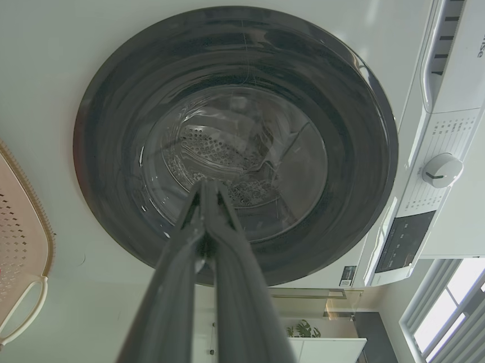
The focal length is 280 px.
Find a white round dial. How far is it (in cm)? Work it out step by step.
Pixel: (443, 168)
Opposite edges: (432, 185), (452, 156)
Span in pixels = sqrt((452 - 432)^2 + (185 - 156)^2) = 35 px
Physical span ≈ 5.5 cm
Distance = focal length * physical span / span in pixels = 280 * 5.5 / 35 = 44.0 cm
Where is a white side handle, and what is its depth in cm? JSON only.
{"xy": [41, 280], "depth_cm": 47.8}
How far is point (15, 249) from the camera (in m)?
0.473
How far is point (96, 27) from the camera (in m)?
0.356
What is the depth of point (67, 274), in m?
0.604
